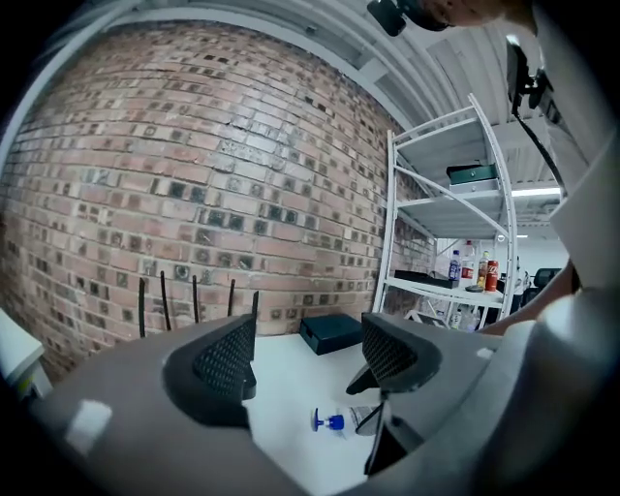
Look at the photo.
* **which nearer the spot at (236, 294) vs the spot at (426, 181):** The spot at (236, 294).
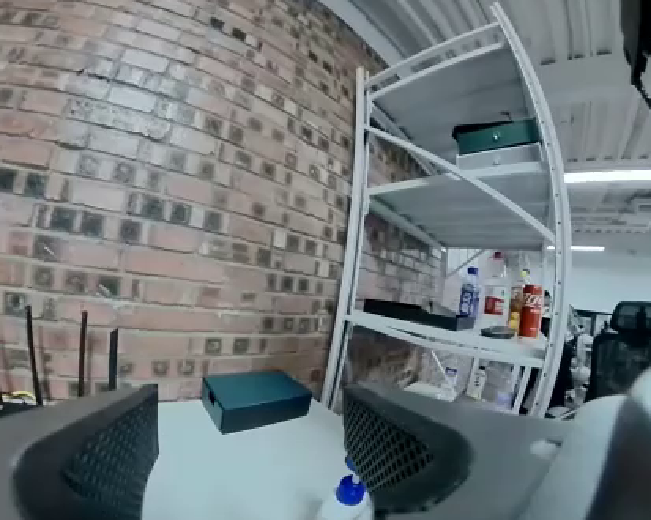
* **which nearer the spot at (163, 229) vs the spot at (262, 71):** The spot at (163, 229).
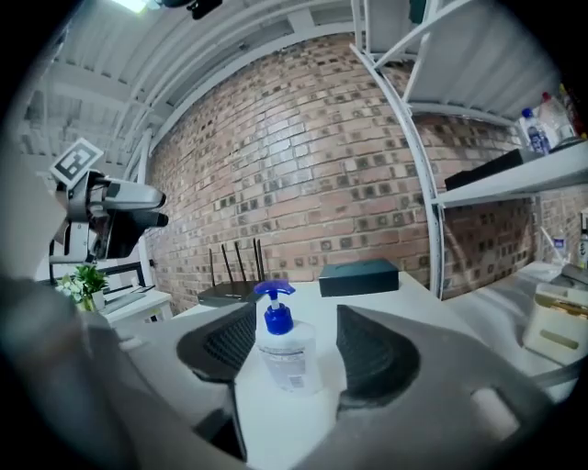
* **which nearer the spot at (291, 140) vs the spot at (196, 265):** The spot at (291, 140).
